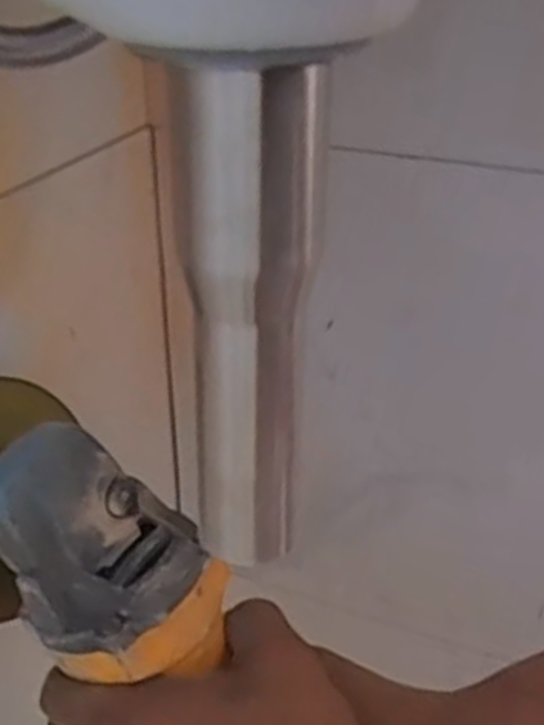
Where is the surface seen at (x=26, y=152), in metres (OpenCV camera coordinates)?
(-0.108, -0.092, 0.408)

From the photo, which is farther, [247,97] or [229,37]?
[247,97]

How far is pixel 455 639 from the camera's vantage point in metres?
0.573

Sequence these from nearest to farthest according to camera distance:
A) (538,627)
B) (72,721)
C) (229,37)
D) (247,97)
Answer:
1. (229,37)
2. (247,97)
3. (72,721)
4. (538,627)

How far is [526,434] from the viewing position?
0.501 m

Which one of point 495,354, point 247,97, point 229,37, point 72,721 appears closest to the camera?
point 229,37

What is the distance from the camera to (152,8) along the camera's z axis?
0.602ft

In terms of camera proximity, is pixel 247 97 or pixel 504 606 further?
pixel 504 606

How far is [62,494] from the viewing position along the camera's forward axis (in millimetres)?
345

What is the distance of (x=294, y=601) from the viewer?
609mm

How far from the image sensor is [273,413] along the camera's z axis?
25.8 centimetres

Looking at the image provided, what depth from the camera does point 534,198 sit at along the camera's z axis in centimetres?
43.8

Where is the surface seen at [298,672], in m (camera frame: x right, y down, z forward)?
(0.010, 0.117, 0.347)

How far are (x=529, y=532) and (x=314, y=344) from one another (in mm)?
160

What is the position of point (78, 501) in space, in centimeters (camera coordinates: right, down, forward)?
(-7.3, 5.3, 34.7)

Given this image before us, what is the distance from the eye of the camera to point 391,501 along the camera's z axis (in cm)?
54.3

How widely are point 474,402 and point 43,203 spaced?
24.7 cm

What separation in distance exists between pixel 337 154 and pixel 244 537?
0.248 metres

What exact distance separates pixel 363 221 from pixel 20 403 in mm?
197

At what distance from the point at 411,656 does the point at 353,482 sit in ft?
0.436

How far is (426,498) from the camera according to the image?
53.4 centimetres

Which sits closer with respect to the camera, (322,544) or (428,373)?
(428,373)

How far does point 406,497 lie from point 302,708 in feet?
0.726
